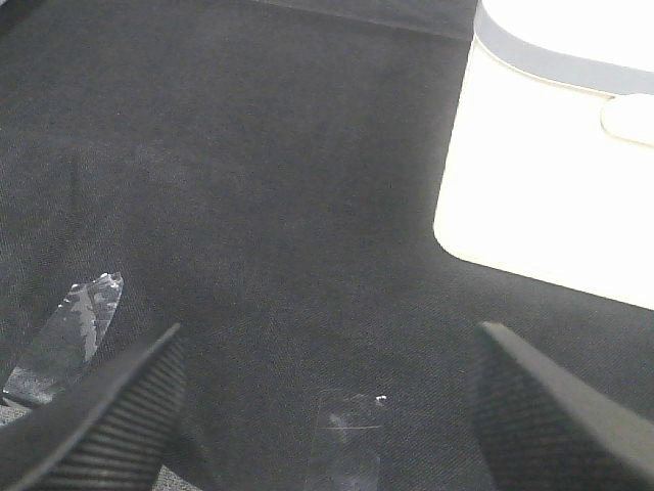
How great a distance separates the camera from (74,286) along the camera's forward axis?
1.330 feet

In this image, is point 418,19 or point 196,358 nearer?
point 196,358

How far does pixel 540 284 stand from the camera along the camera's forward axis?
43.5 cm

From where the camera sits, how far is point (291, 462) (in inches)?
13.20

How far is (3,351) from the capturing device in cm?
36.9

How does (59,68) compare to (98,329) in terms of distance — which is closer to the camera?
(98,329)

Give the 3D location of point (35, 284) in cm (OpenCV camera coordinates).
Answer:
(-22.9, 4.5, 40.4)

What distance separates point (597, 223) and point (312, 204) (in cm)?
23.5

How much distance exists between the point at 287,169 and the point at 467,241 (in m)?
0.188

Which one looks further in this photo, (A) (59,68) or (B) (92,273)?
(A) (59,68)

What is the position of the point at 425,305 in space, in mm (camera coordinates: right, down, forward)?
(80, 63, 417)

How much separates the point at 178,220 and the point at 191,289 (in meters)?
0.075

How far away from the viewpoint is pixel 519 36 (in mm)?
277

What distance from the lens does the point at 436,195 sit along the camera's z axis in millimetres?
495

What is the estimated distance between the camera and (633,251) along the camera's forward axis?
37.2 cm

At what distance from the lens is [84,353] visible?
37.1 centimetres

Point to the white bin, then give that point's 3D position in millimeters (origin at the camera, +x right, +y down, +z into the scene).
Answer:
[552,173], at (147, -36, 337)

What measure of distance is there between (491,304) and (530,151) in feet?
0.476
